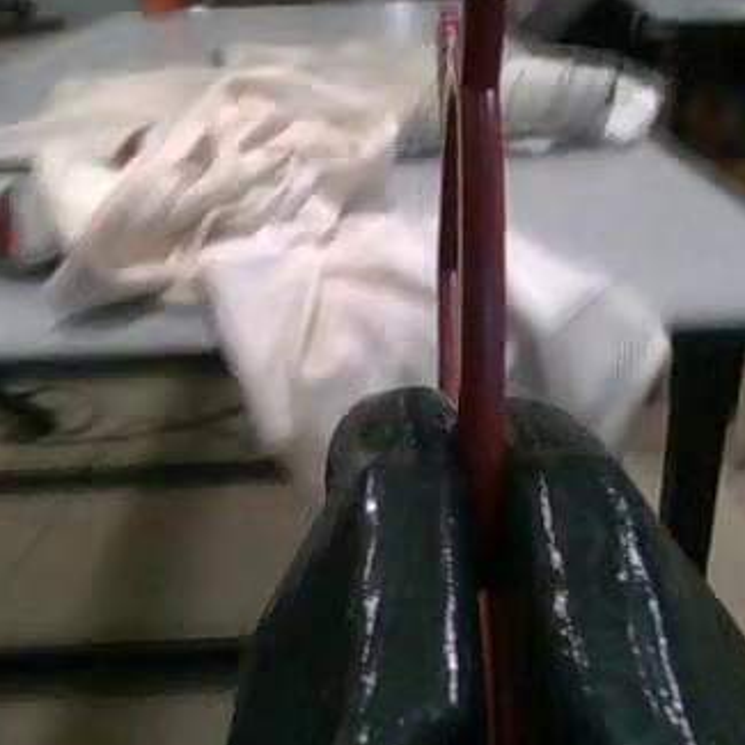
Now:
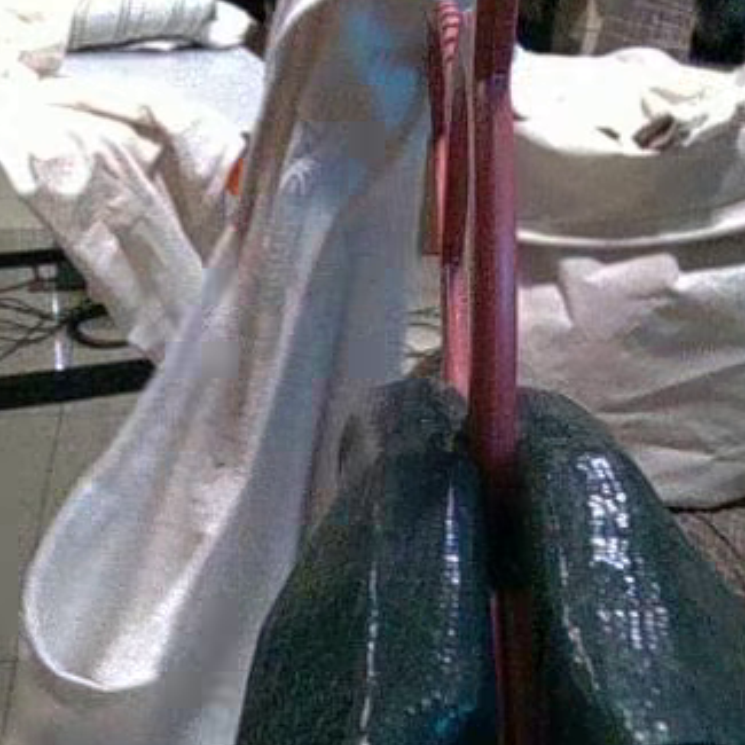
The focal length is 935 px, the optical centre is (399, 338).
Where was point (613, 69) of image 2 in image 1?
out of view
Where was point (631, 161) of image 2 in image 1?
out of view
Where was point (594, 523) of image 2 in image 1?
on the gripper
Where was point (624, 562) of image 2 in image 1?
on the gripper
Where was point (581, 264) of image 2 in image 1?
out of view
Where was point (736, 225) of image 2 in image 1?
out of view
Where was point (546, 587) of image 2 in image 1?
on the gripper
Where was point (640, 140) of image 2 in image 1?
out of view
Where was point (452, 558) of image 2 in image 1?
on the gripper
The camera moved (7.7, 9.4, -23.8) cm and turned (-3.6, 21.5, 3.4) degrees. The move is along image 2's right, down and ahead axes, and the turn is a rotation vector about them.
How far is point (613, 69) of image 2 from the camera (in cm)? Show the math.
Match in image 1: out of view, so can't triangulate
Estimated depth ≈ 81.4 cm
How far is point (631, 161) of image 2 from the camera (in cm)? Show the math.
Match in image 1: out of view, so can't triangulate
Estimated depth ≈ 70.6 cm
